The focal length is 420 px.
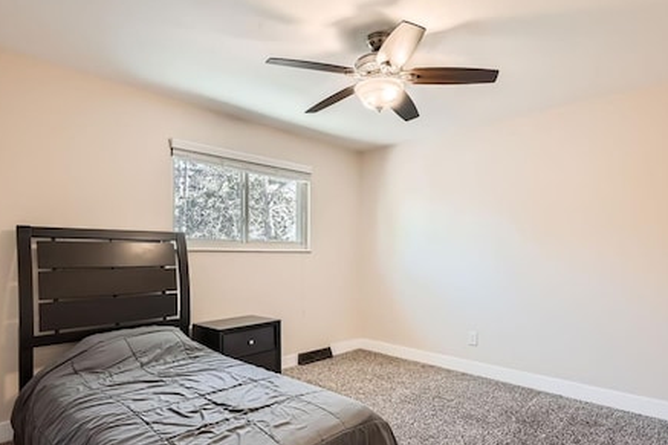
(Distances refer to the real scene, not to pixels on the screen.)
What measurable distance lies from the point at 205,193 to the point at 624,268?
3.45 meters

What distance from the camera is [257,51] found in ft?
8.85

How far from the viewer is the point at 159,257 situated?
3212mm

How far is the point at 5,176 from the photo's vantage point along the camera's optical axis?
2702 millimetres

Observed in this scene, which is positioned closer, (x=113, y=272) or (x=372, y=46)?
(x=372, y=46)

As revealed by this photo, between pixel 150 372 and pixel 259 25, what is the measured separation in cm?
204

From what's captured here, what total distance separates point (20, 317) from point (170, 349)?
2.86 feet

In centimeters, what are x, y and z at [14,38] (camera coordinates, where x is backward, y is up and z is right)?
(-262, 106, -186)

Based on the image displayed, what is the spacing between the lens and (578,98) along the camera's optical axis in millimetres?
3397

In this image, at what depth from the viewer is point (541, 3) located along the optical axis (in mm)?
2161

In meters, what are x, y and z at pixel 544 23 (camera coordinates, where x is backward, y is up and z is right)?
(-2.34, 1.05, 1.13)

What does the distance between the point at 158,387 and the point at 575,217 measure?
3283mm

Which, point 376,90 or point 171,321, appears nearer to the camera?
point 376,90

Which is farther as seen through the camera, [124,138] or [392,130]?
[392,130]

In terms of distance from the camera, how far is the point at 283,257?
14.2 feet

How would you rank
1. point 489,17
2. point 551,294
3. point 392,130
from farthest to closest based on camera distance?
point 392,130
point 551,294
point 489,17

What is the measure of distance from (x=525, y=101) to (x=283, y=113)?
79.2 inches

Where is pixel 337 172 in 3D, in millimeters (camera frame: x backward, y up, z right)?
(-4897, 557, 39)

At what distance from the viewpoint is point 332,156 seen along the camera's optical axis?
15.9 feet

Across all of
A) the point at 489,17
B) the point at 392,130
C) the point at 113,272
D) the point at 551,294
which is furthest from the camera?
the point at 392,130

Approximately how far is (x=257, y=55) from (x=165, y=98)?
1.14 m

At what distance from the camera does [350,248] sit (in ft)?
16.5

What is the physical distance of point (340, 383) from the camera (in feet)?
12.0
